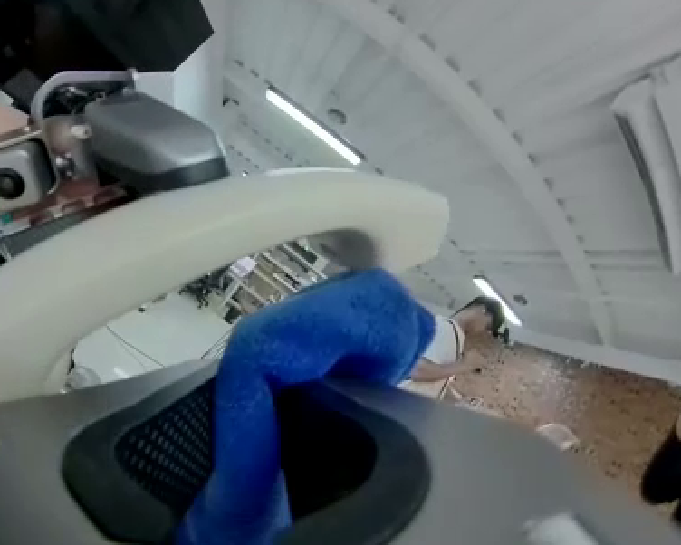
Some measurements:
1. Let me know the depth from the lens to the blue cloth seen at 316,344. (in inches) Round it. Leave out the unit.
3
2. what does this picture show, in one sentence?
a tilted close-up of a fuzzy blue item draped over a grey surface with a dark-rimmed opening, with a curved cream-coloured part above it and a room with strip lights behind.
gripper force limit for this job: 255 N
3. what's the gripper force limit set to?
255 N
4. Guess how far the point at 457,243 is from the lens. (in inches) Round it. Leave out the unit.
153
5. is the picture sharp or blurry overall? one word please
blurry
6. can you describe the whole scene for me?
it's a tilted view inside a room with a pale ribbed ceiling and bright strip lights. a fuzzy blue cloth-like item is draped through an opening in a grey surface, below a curved cream-coloured part. there's some metal equipment at the upper left, and a person with dark hair is in the background on the right, near a brown speckled floor.
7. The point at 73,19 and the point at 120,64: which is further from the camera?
point at 120,64
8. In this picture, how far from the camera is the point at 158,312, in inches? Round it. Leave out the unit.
97
